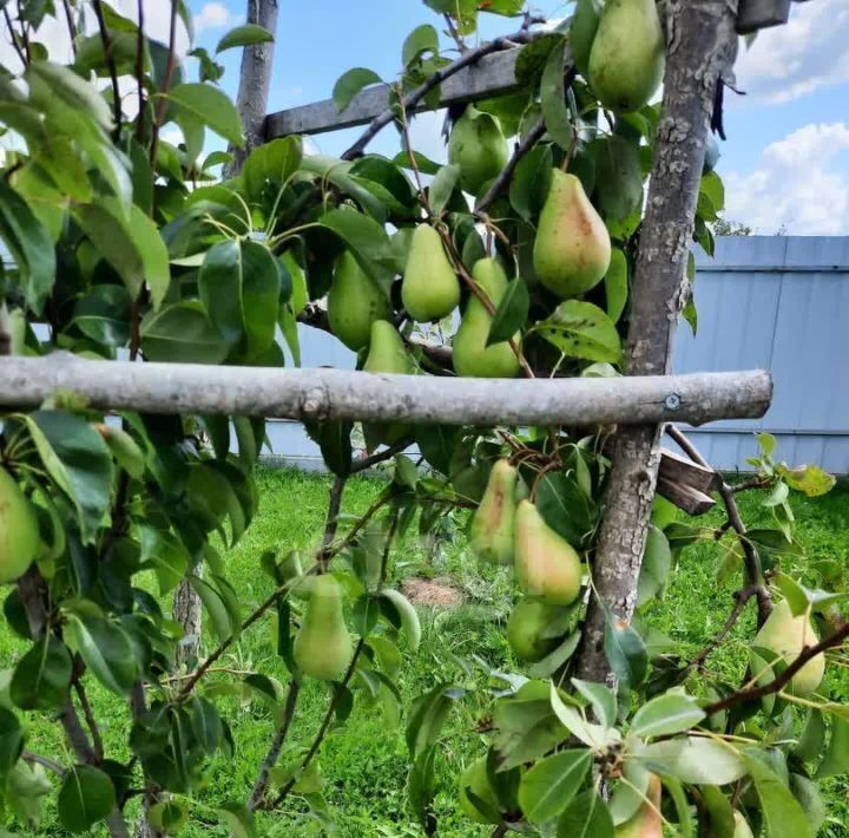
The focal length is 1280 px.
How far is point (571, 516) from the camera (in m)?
0.99
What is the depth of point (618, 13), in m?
0.96
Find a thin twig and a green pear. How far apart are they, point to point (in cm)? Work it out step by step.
Thin twig: at (436, 82), depth ≈ 111.7 cm
Green pear: at (387, 362), depth ≈ 102.2 cm
Difference in the image plane ≈ 25.3 cm
Depth difference = 111.7 − 102.2 = 9.5 cm
Total distance = √(difference in the image plane² + depth difference²) = √(25.3² + 9.5²) = 27.0 cm
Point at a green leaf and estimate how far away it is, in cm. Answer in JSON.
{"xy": [76, 464], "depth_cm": 81.3}
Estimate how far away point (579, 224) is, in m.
0.99
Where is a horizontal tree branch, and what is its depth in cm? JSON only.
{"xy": [383, 394], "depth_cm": 88.7}
